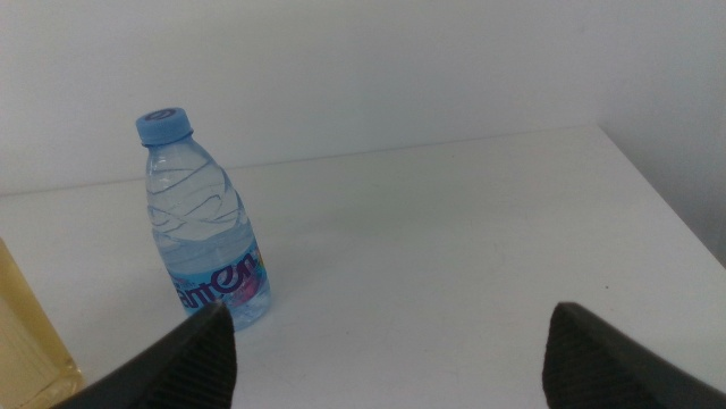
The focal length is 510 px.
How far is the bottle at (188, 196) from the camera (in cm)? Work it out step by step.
Physical size ≈ 16.5 cm
Edge pixels: (156, 111), (239, 329)
Apparent size = √((239 - 156)² + (329 - 111)²) = 233 px
Depth = focal length × physical size / apparent size = 510 × 16.5 / 233 = 36.1 cm
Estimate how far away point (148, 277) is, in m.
0.468
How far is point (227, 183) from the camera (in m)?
0.356
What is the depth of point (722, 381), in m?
0.282
